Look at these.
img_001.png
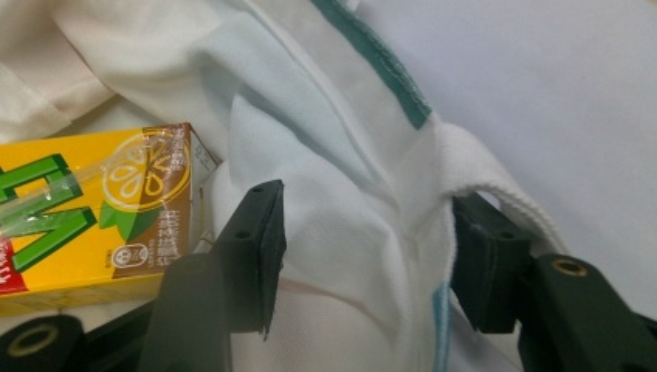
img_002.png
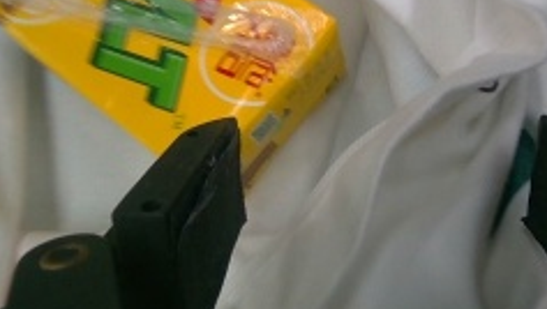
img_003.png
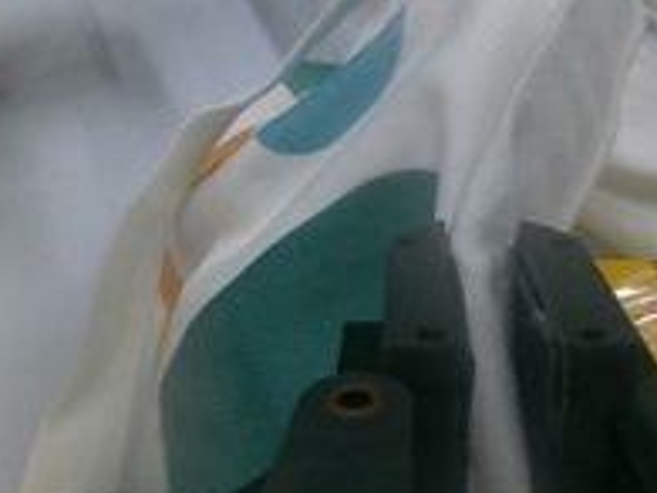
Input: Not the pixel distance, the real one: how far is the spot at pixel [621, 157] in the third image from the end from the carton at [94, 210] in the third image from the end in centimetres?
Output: 23.5
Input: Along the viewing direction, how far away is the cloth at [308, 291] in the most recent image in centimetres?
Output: 15.5
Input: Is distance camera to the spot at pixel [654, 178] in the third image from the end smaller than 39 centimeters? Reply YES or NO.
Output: YES
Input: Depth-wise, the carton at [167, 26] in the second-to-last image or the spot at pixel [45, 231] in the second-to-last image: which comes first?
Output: carton at [167, 26] in the second-to-last image
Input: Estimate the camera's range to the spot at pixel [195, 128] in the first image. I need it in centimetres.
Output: 16.6
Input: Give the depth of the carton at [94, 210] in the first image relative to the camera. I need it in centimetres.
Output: 12.5
